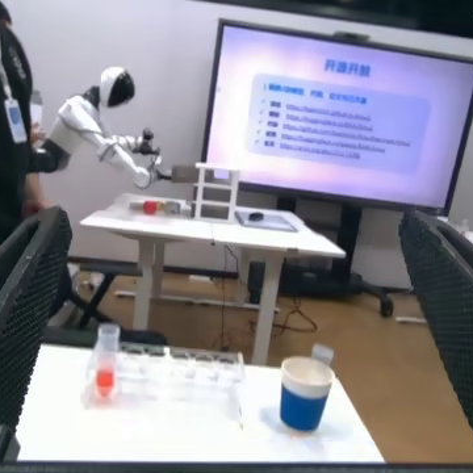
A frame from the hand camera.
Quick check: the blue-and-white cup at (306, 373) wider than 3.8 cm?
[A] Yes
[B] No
A
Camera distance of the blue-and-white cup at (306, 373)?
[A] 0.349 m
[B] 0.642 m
B
